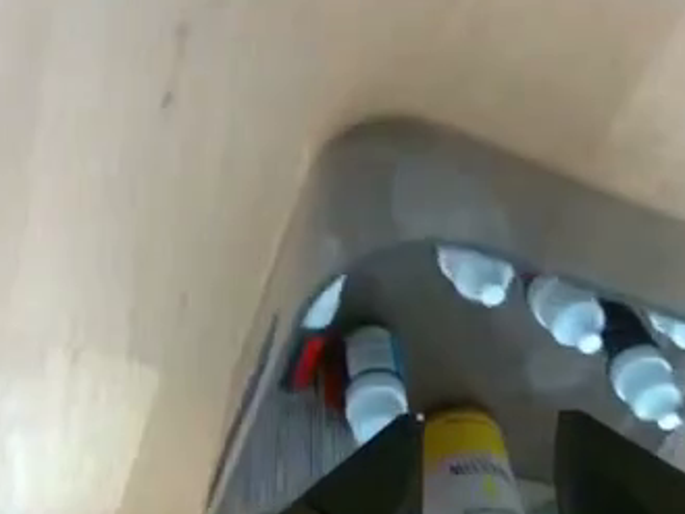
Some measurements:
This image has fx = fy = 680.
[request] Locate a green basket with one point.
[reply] There isn't a green basket in this view.
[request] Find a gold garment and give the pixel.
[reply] I can't find the gold garment in this picture.
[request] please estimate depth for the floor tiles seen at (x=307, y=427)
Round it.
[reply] No floor tiles in view, so I can't say.
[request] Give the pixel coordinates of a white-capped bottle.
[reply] (x=375, y=379)
